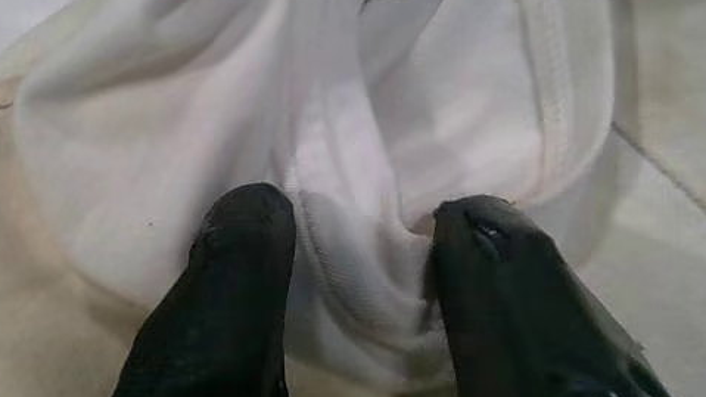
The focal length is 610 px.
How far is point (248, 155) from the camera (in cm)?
10.4
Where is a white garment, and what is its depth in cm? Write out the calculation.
Location: (358, 19)
Opposite edges: (45, 60), (610, 110)
Span in the image = √((610 − 45)² + (110 − 60)²) = 567 px
Physical span ≈ 10.0 cm
Distance from the camera = focal length × physical span ÷ span in the image = 610 × 10.0 ÷ 567 = 10.8 cm
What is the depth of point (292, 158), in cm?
10.6
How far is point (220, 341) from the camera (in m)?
0.065
